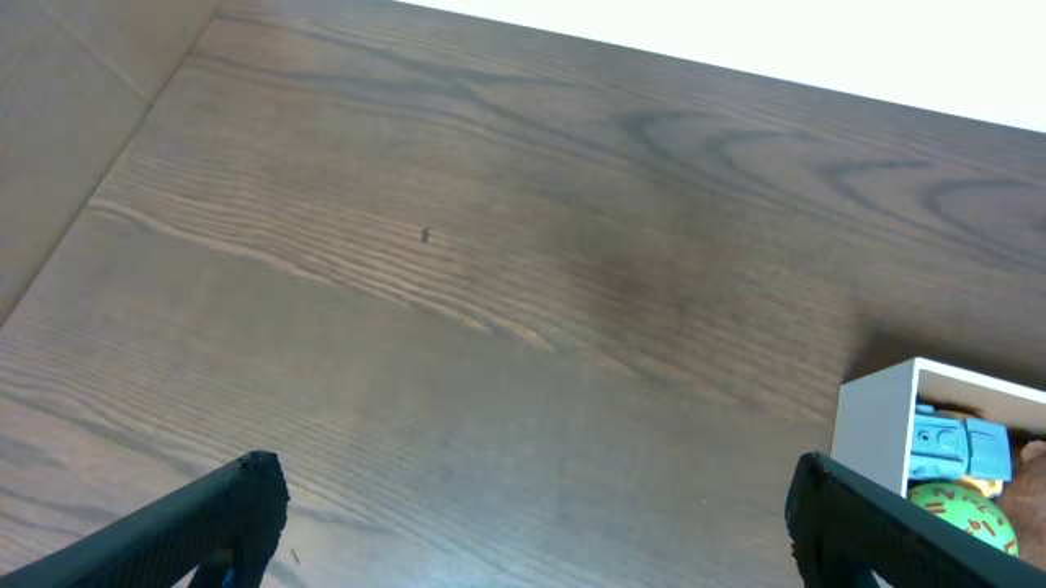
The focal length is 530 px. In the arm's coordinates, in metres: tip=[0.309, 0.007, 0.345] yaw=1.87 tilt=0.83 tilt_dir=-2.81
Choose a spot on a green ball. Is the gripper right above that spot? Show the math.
Green ball: at (956, 503)
Where the gripper would land: (537, 496)
Offset right in the picture ~ 0.273 m
Offset up in the picture ~ -0.004 m
Picture right, in the arm's axes = (cos(yaw), sin(yaw)) = (cos(1.87), sin(1.87)) = (-0.295, 0.956)
Picture up, in the arm's axes = (-sin(yaw), cos(yaw)) = (-0.956, -0.295)
Move = offset right * picture right + offset up * picture up = 0.273 * (-0.295, 0.956) + (-0.004) * (-0.956, -0.295) = (-0.077, 0.262) m
New position = tip + move = (0.309, 0.007) + (-0.077, 0.262) = (0.232, 0.269) m
Distance to move = sqrt((-0.077)**2 + 0.262**2) = 0.273 m
Lined up (within 0.02 m)? 0.273 >= 0.02, so no
